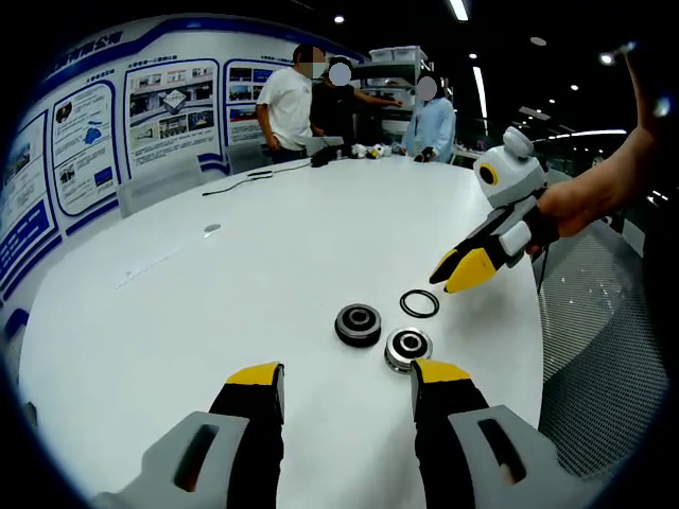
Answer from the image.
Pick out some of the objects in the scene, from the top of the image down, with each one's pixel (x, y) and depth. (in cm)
1. white plastic bin: [403, 95], 196.3 cm
2. gray mesh chair: [314, 144], 139.6 cm
3. gray mesh chair: [245, 156], 198.6 cm
4. black cable: [258, 175], 86.6 cm
5. black metal bearing: [357, 325], 19.8 cm
6. silver metal bearing: [403, 346], 17.6 cm

